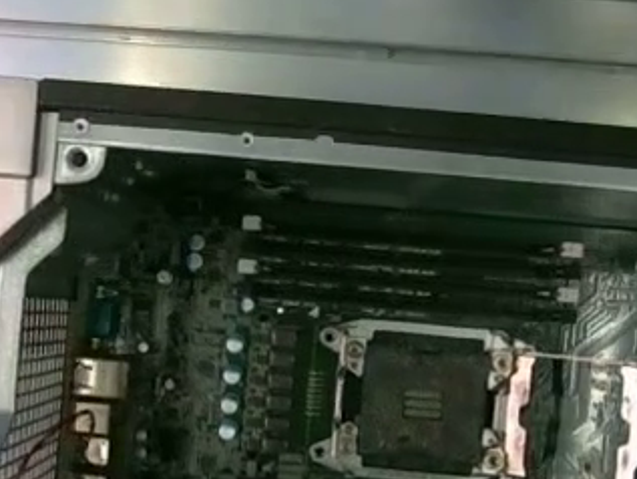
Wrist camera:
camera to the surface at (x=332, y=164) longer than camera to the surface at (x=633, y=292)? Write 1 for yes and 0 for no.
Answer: 0
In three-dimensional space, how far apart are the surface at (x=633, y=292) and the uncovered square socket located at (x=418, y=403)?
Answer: Approx. 4.6 inches
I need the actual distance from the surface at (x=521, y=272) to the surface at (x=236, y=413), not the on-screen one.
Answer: Approx. 6.0 inches
